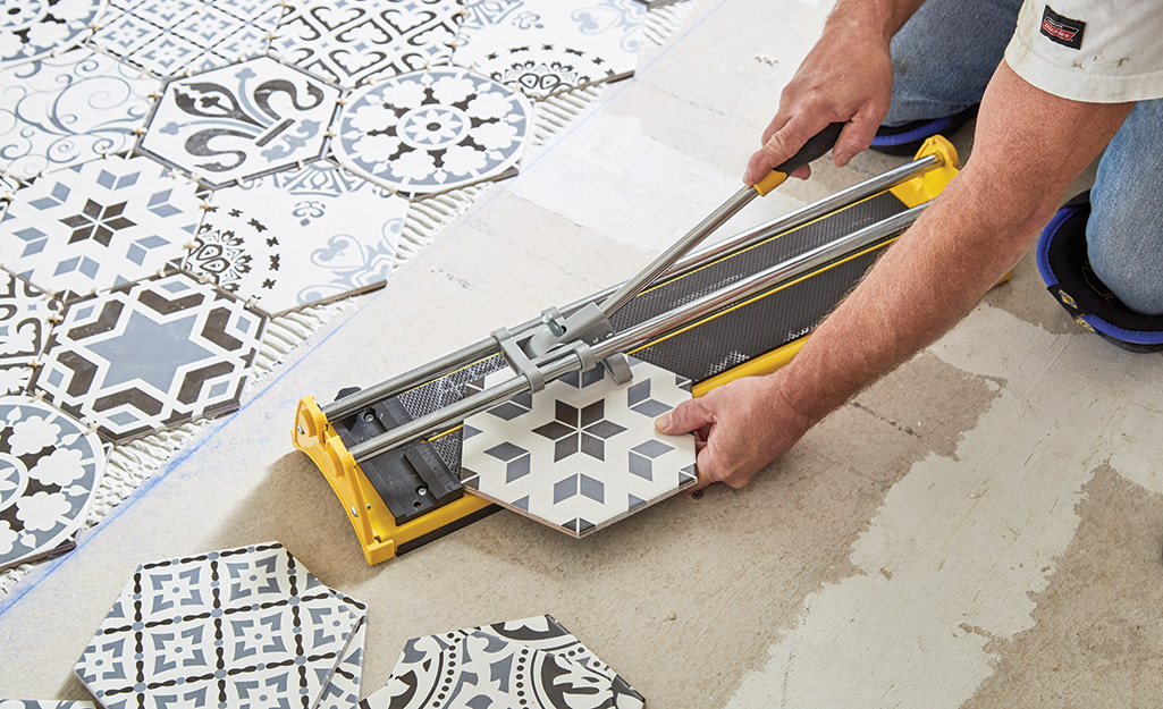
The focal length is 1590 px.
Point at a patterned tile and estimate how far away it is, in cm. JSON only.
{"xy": [151, 356], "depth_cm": 151.1}
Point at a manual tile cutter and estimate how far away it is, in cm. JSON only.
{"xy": [608, 325], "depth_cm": 139.8}
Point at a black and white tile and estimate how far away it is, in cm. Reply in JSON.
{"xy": [579, 449], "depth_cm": 137.2}
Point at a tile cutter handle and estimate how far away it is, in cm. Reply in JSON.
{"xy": [719, 219], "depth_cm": 136.2}
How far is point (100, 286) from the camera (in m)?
1.57
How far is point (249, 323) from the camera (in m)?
1.54
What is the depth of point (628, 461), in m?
1.37
